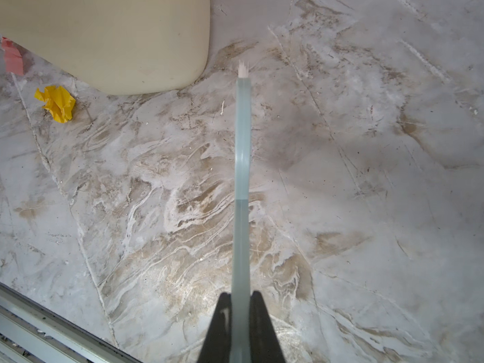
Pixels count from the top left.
<question>Along its longest axis, how long is the yellow paper scrap near (58, 100)?
(a) 0.128 meters
(b) 0.058 meters
(c) 0.086 meters
(d) 0.039 meters</question>
<answer>b</answer>
<question>what depth is the yellow paper scrap near (58, 100) at
(a) 1.325 meters
(b) 0.851 meters
(c) 0.546 meters
(d) 0.351 meters</question>
<answer>d</answer>
